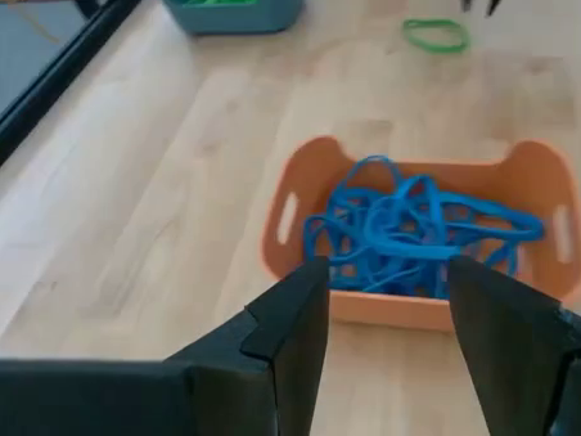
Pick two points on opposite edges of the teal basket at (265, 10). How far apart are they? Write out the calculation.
Physical span ≈ 14.1 cm
Edges: (165, 3), (302, 3)
Span in the image = 302 − 165 = 137 px
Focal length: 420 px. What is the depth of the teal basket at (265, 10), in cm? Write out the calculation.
Depth = focal length × physical span / span in the image = 420 × 14.1 / 137 = 43.2 cm
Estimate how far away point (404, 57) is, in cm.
38.5
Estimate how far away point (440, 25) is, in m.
0.41
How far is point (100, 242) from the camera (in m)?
0.30
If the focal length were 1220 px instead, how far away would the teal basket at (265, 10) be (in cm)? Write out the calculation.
Depth = focal length × physical span / span in the image = 1220 × 14.1 / 137 = 125.6 cm
